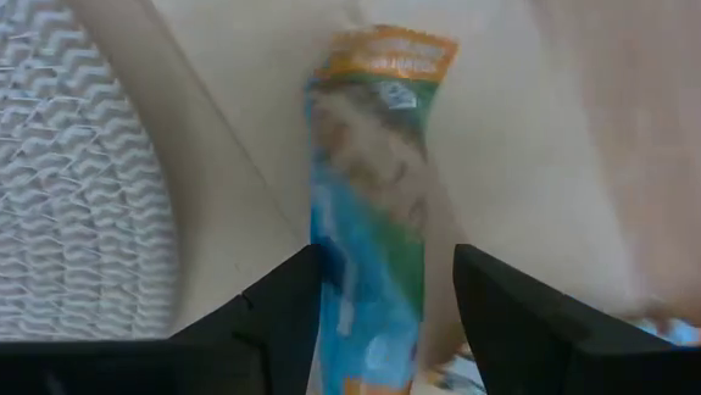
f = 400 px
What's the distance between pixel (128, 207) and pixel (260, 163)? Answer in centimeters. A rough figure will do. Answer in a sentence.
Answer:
The 3D distance between pixel (128, 207) and pixel (260, 163) comes to 4 centimeters.
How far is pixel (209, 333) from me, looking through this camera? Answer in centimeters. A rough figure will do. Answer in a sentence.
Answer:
In camera coordinates, pixel (209, 333) has a depth of 6 centimeters.
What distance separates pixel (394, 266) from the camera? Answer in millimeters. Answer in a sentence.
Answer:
Pixel (394, 266) has a depth from the camera of 97 millimeters.
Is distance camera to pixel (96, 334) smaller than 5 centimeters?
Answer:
No
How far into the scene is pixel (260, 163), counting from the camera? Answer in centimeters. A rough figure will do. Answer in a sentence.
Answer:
Seen from the camera, pixel (260, 163) lies at a depth of 11 centimeters.
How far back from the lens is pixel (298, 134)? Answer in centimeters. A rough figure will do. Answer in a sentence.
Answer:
Pixel (298, 134) has a depth from the camera of 11 centimeters.
